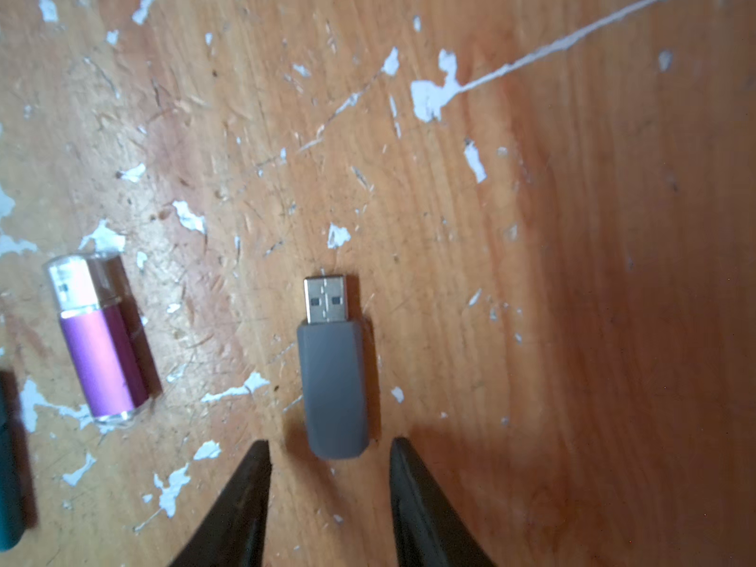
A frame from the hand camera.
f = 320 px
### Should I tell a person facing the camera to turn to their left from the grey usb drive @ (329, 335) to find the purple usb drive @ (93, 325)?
No

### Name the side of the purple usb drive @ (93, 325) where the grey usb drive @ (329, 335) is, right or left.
Right

